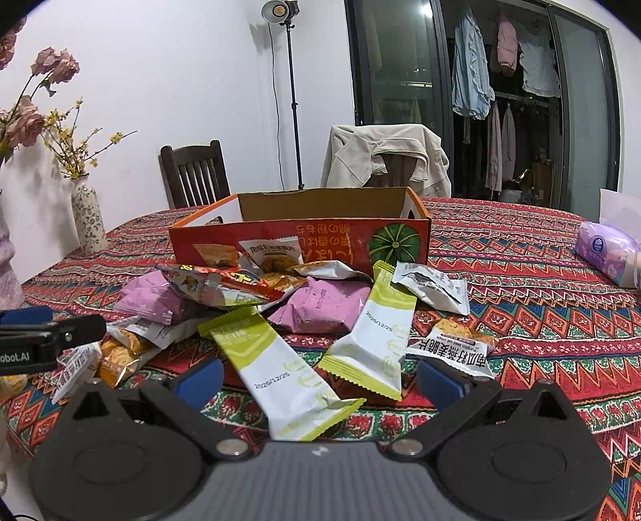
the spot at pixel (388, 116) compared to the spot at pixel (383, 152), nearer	The spot at pixel (383, 152).
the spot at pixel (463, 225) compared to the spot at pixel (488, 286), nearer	The spot at pixel (488, 286).
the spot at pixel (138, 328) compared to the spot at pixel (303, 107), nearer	The spot at pixel (138, 328).
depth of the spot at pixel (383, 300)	23.5 centimetres.
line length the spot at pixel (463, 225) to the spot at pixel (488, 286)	24.6 centimetres.
